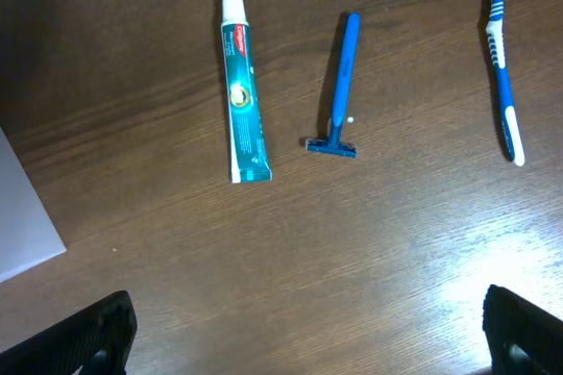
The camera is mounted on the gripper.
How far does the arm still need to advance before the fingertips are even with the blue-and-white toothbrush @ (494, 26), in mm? 226 mm
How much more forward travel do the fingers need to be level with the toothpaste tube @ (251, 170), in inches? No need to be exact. 7 in
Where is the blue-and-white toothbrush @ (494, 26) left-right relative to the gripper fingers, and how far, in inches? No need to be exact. Right by 6 in
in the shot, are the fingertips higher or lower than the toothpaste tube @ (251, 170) Lower
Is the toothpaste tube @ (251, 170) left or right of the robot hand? Left
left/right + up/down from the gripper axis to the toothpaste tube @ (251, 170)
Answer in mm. Left by 38 mm; down by 33 mm
